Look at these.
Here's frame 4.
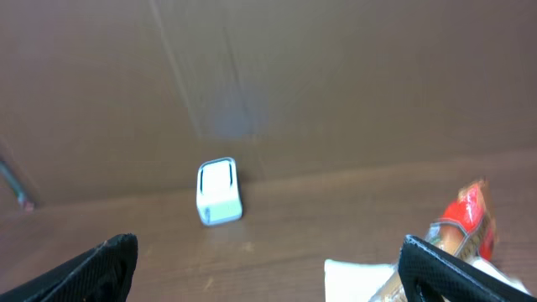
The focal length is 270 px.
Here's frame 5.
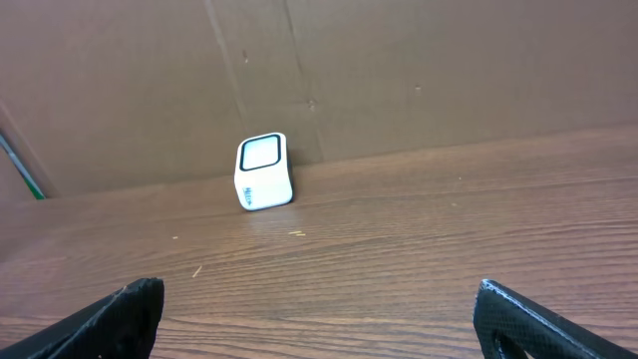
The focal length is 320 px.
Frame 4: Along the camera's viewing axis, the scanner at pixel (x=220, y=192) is 0.571 m out.
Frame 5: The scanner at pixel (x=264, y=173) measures 0.093 m across.
